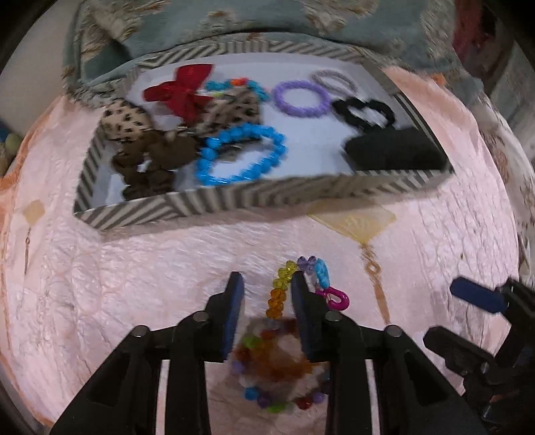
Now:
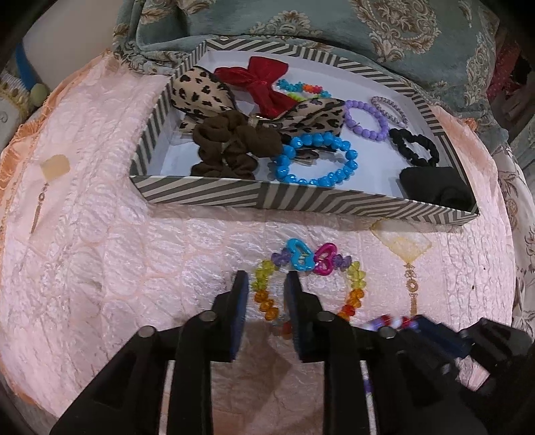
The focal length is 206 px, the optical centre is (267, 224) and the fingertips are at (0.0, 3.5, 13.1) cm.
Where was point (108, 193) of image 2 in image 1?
[67, 229]
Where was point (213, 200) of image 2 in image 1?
[141, 218]
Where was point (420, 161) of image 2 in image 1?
[374, 128]
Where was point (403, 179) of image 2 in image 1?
[349, 151]
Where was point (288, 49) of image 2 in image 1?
[216, 49]
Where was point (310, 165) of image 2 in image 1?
[235, 161]
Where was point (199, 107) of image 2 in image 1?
[126, 134]
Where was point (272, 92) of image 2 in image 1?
[196, 97]
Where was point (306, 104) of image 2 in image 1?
[216, 102]
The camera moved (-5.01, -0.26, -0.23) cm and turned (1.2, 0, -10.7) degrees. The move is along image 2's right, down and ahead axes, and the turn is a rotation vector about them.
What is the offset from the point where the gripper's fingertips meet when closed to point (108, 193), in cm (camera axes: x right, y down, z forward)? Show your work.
Match in image 1: (67, 229)
Lens distortion: too large to triangulate
Estimated depth ≈ 11.1 cm
Right of the camera ≈ -11.2 cm
Down from the camera ≈ -2.2 cm
Offset = (right, down, depth) - fingertips = (-11.2, -2.2, 11.1) - (0.0, 3.5, 13.1) = (-11.2, -5.7, -2.0) cm
Would closing now pinch that exact spot? no
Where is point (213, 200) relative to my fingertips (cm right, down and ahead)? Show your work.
Match in image 1: (141, 218)
Lens distortion: too large to triangulate
Estimated depth ≈ 12.1 cm
Right of the camera ≈ -3.3 cm
Down from the camera ≈ -1.5 cm
Offset = (right, down, depth) - fingertips = (-3.3, -1.5, 12.1) - (0.0, 3.5, 13.1) = (-3.3, -5.0, -1.0) cm
Would closing now pinch that exact spot? no
